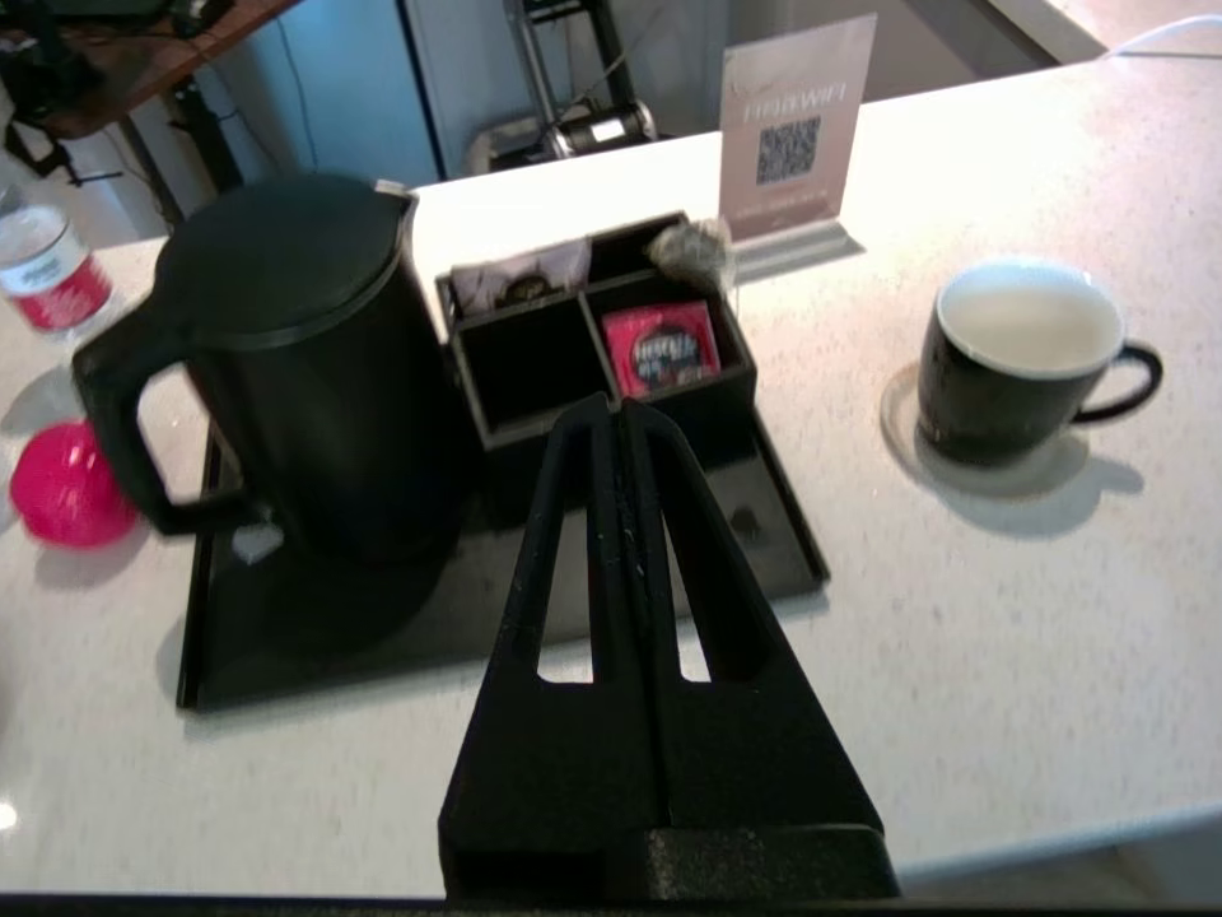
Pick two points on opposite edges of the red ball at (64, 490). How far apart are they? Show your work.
Real size ≈ 7.9 cm
Edges: (33, 434), (98, 549)
Apparent size = √((98 − 33)² + (549 − 434)²) = 132 px
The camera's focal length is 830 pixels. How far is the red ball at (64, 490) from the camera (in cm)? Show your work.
Distance from the camera = focal length × real size ÷ apparent size = 830 × 7.9 ÷ 132 = 49.7 cm
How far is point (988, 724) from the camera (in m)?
0.402
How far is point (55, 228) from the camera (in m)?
0.544
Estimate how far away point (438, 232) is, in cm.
66.1
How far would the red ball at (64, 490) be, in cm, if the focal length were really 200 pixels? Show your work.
Distance from the camera = focal length × real size ÷ apparent size = 200 × 7.9 ÷ 132 = 12.0 cm
